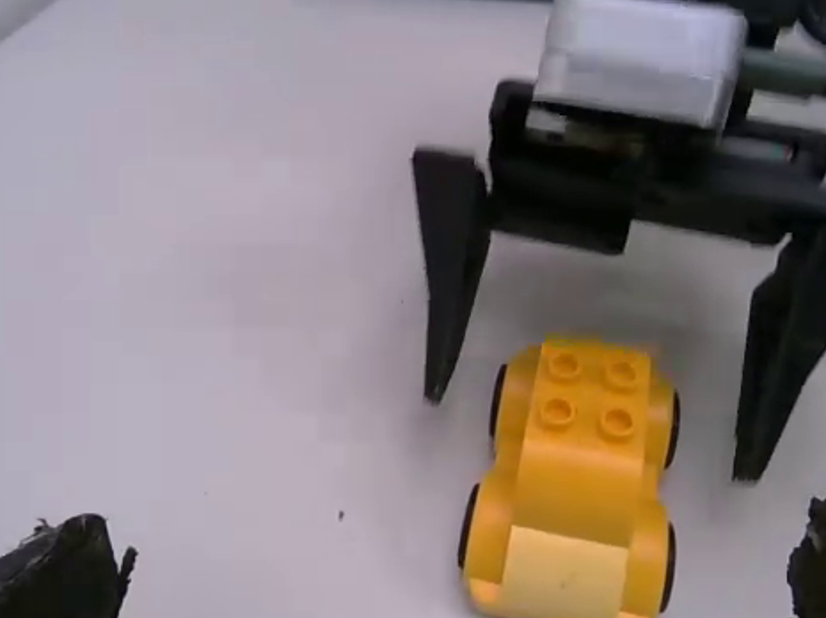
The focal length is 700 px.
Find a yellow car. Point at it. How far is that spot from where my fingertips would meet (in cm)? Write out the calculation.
Where the fingertips would meet: pixel (450, 558), depth ≈ 9.5 cm
Yellow car: pixel (574, 469), depth ≈ 18.6 cm
Forward = object depth - fingertip depth = 18.6 - 9.5 = 9.1 cm
Right of the fingertips ≈ 3.4 cm
Down from the fingertips ≈ 0.9 cm
Total distance = √(forward² + right² + down²) = √(9.1² + 3.4² + 0.9²) = 9.8 cm
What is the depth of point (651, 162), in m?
0.203
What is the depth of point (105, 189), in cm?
35.5
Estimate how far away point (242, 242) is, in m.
0.324
